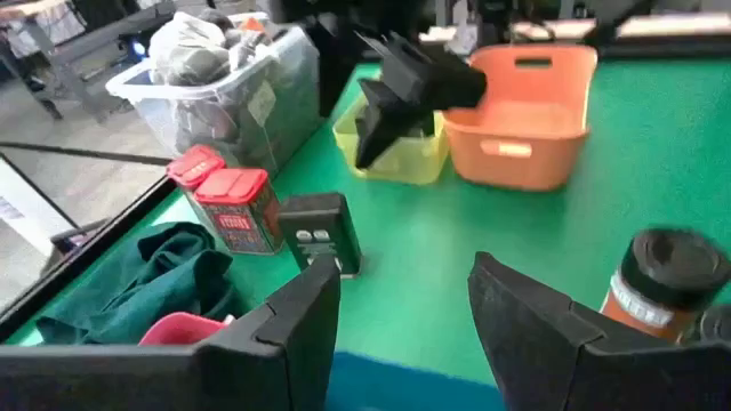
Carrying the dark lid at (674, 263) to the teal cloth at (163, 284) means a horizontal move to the left in the frame.
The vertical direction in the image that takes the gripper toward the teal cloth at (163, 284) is down.
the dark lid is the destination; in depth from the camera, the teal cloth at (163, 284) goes closer
